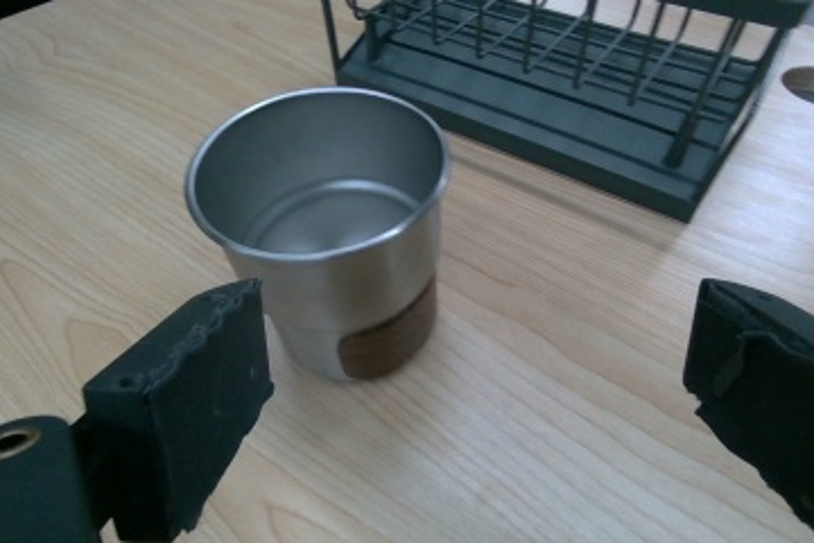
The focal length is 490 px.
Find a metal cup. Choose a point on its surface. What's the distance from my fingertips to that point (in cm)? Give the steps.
Where the fingertips would meet: pixel (474, 299), depth: about 11.2 cm
Metal cup: pixel (317, 175), depth: about 19.4 cm
Forward = object depth - fingertip depth = 19.4 - 11.2 = 8.2 cm
Right of the fingertips: about -5.5 cm
Down from the fingertips: about -4.4 cm
Total distance = sqrt(forward^2 + right^2 + down^2) = sqrt(8.2^2 + (-5.5)^2 + (-4.4)^2) = 10.8 cm
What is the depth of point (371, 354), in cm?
17.4
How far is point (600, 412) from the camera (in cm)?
18.4
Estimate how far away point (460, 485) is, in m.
0.17
